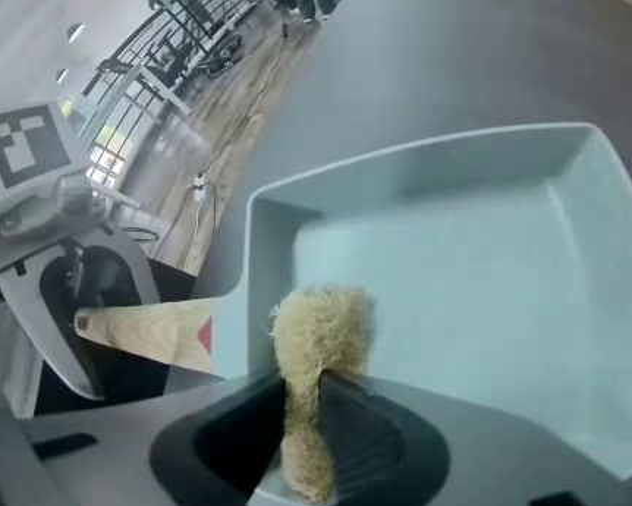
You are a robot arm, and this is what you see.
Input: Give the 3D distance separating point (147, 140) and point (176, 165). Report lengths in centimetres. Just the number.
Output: 131.9
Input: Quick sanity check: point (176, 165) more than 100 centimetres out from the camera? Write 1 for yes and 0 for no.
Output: 1
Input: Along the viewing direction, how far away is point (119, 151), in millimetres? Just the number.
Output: 2103
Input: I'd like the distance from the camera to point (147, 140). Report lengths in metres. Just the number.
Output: 2.310
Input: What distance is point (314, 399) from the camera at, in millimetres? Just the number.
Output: 98
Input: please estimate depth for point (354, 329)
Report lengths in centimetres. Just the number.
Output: 11.4
